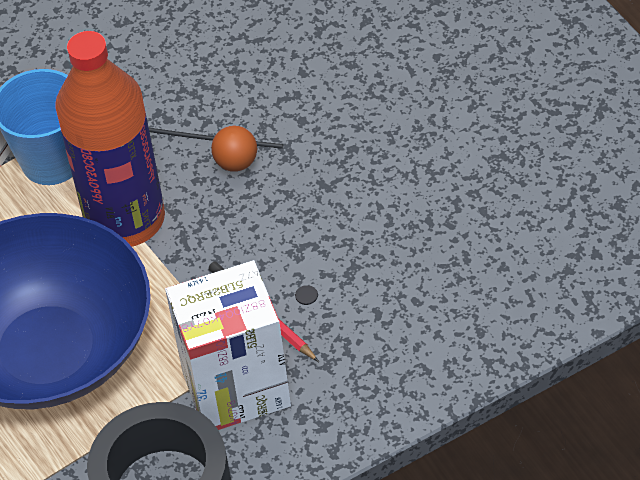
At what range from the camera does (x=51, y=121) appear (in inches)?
72.08

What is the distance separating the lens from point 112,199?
5.630ft

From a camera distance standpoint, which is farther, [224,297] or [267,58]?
[267,58]

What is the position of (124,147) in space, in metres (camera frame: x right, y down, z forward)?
(-0.157, -0.074, 1.672)

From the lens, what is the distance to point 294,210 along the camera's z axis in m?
1.78

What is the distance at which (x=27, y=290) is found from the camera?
1.74 meters

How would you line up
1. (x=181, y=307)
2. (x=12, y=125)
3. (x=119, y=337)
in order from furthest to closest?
(x=12, y=125) → (x=119, y=337) → (x=181, y=307)

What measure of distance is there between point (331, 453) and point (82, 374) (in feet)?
0.71

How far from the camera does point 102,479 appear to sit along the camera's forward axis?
1578 mm

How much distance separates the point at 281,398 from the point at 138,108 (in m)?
0.26

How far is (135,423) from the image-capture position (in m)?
1.61

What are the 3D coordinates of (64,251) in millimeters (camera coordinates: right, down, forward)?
(-212, 10, 1732)

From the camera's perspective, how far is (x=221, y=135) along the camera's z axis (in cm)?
179.1

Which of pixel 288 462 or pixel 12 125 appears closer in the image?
pixel 288 462

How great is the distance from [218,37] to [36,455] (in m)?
0.46

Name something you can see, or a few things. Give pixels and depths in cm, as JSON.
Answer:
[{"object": "ball", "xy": [234, 148], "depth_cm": 178.5}, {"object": "box", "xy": [229, 345], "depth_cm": 156.9}]

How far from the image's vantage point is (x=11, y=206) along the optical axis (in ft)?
5.92

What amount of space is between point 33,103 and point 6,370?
0.25 meters
